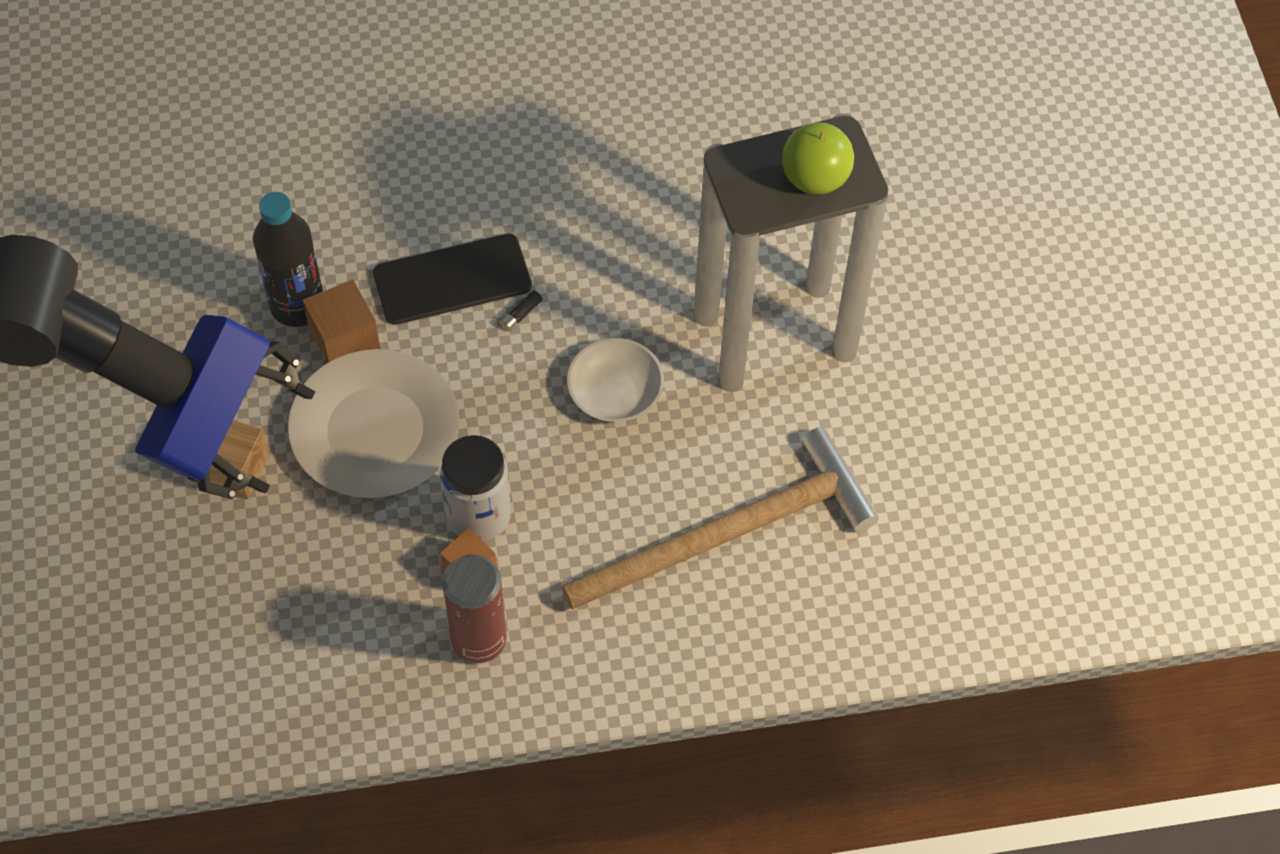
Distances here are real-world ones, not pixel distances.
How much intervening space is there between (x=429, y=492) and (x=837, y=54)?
697 mm

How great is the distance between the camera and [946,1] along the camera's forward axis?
245.0 centimetres

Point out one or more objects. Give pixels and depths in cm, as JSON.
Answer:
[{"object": "hammer", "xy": [738, 523], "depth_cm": 209.7}, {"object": "can", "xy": [475, 608], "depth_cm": 193.6}]

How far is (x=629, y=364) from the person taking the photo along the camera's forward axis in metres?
2.21

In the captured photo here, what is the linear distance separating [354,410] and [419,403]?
0.07 metres

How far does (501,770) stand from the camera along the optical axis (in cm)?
288.6

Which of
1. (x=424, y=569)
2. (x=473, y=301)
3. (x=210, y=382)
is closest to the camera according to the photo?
(x=210, y=382)

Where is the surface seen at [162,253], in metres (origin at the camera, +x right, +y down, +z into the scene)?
(-0.499, -0.181, 2.269)

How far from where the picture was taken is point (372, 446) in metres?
2.16

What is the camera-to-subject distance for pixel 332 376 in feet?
7.16

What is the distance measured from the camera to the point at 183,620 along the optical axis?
206.6 cm

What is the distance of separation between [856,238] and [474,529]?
45.6 cm

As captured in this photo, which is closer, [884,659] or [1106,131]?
[884,659]

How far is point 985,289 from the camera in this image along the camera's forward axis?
2.26 meters

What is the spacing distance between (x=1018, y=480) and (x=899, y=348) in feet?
0.61

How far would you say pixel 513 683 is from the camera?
6.690 feet

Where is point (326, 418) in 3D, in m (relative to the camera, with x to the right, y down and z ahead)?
(-0.313, -0.008, 2.169)

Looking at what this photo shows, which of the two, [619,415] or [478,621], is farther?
[619,415]
